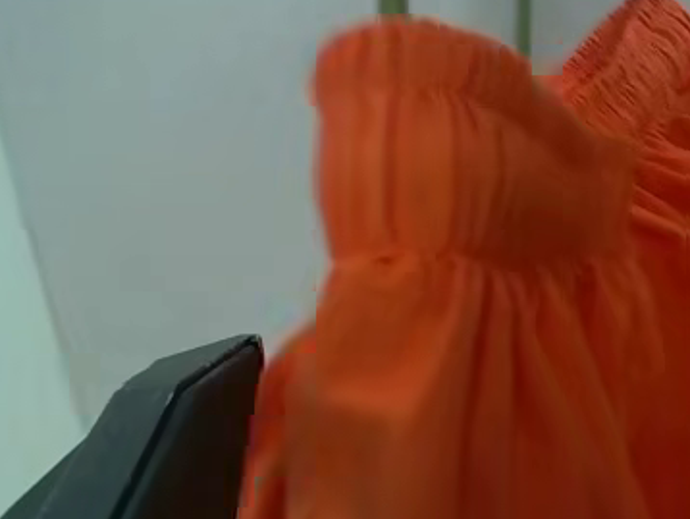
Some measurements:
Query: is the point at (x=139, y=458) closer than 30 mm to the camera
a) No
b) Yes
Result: a)
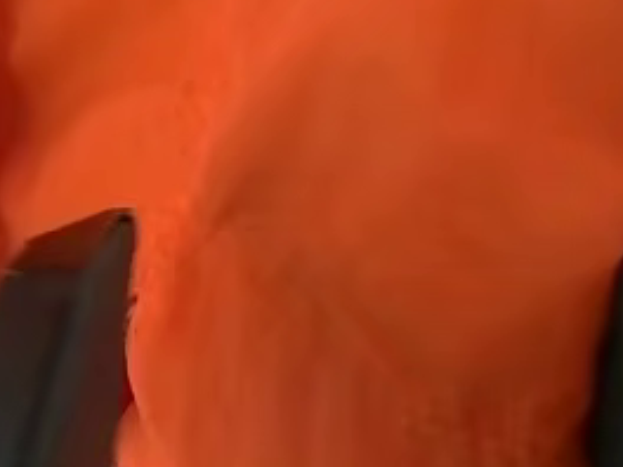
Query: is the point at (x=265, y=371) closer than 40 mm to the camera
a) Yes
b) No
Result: b)
